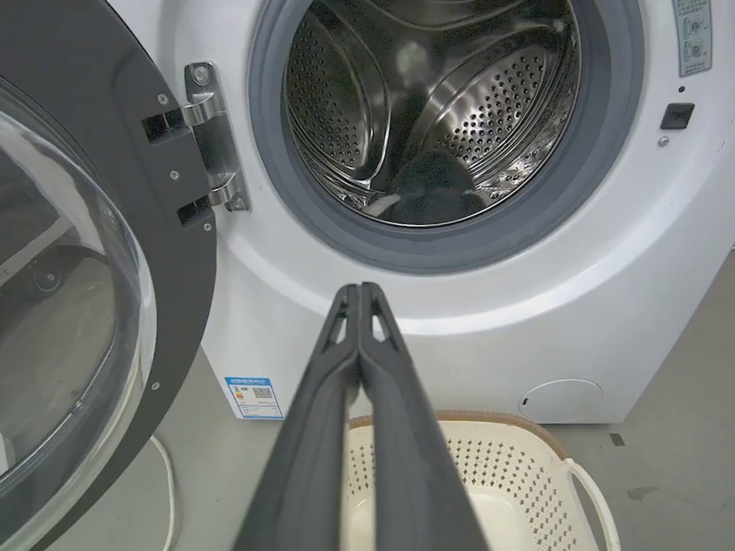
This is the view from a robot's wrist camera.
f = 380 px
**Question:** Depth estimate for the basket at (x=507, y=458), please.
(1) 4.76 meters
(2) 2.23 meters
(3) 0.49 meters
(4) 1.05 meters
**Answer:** 3

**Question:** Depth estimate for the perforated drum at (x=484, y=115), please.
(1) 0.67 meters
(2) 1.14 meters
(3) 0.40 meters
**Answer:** 1

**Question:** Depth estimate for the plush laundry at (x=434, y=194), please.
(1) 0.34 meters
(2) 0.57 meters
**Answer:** 2

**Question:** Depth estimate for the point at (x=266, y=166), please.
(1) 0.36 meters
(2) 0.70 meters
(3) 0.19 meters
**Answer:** 1

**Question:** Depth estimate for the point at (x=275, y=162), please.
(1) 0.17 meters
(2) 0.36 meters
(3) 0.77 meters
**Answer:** 2

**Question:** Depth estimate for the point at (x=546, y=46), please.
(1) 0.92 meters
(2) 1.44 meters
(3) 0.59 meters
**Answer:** 3

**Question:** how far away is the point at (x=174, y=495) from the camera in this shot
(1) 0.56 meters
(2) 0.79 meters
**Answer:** 1

